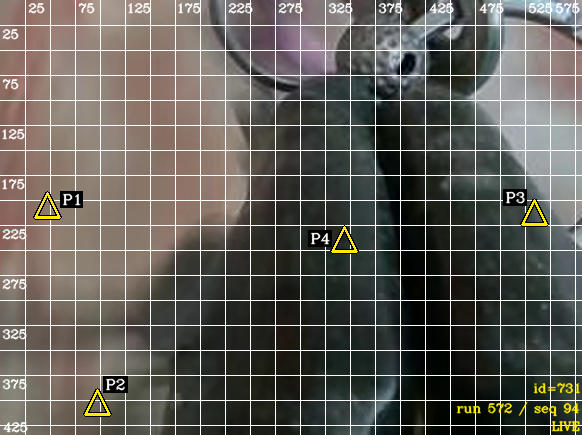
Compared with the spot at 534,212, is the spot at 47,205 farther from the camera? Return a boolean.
true

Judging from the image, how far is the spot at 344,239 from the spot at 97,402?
The spot at 97,402 lies at a distance from the spot at 344,239 of about 30.0 centimeters.

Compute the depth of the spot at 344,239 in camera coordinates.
The z-distance from the camera to the spot at 344,239 is 6.3 centimeters.

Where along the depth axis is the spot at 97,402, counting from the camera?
The spot at 97,402 appears at a camera distance of 34.3 centimeters.

